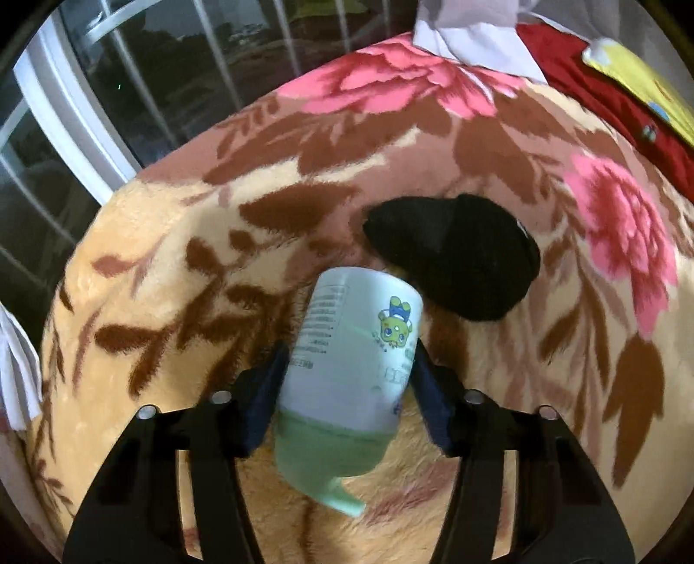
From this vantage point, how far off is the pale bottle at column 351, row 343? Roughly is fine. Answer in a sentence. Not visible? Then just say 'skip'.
That's 8 centimeters.
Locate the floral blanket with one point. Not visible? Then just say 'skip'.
column 173, row 269
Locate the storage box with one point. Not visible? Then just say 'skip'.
skip
